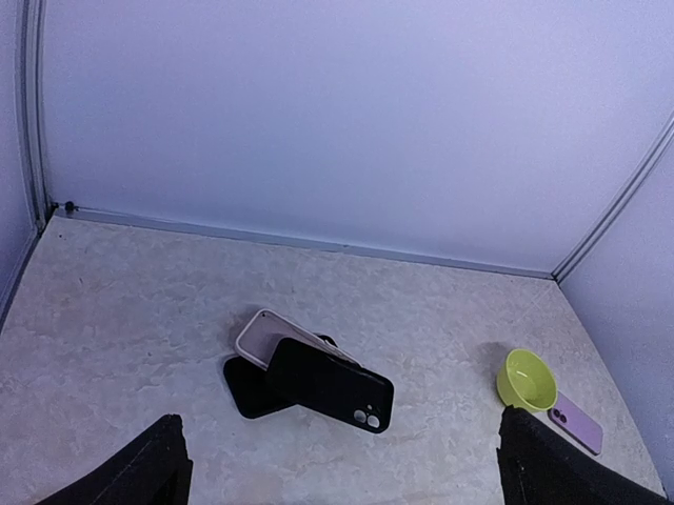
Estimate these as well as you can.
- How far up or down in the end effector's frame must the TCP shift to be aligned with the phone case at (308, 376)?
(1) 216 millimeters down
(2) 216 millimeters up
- (1) 216 millimeters down
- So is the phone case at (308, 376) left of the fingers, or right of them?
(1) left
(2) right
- (1) left
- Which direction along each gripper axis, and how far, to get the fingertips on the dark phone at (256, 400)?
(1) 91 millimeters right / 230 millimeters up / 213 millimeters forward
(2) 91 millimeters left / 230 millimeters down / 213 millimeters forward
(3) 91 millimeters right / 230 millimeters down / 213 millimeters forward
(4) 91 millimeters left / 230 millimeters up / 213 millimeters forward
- (2) 91 millimeters left / 230 millimeters down / 213 millimeters forward
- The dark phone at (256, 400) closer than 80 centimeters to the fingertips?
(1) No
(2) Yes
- (2) Yes
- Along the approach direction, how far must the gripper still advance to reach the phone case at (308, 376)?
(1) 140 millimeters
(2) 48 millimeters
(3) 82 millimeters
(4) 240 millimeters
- (4) 240 millimeters
